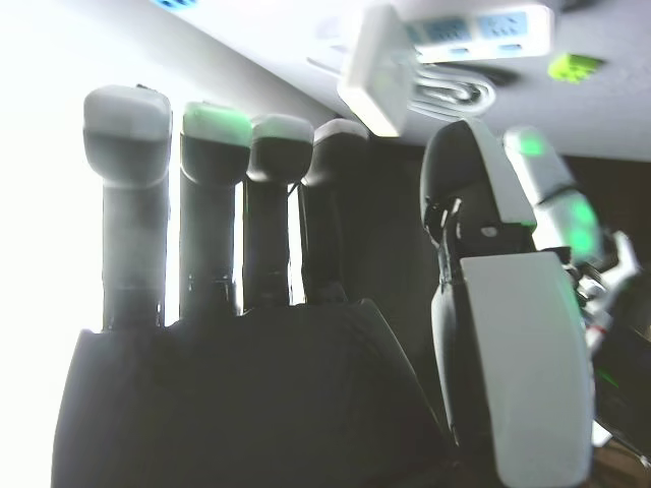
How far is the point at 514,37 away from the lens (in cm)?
24.7

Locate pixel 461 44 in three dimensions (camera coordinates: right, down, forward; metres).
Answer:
(0.115, -0.181, 0.271)

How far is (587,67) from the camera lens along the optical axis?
11.49 inches

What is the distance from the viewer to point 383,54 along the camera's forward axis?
0.255m

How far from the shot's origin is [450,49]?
0.282 meters

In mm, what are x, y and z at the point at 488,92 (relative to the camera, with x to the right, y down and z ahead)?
(190, -191, 373)

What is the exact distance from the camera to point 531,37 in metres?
0.243

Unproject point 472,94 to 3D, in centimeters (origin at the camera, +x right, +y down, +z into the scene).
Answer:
(17.6, -19.5, 38.7)

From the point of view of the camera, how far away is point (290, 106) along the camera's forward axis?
2.071ft

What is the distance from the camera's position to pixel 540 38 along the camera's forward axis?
241mm

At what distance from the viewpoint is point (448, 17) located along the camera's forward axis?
9.69 inches

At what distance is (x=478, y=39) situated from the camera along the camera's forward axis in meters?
0.260
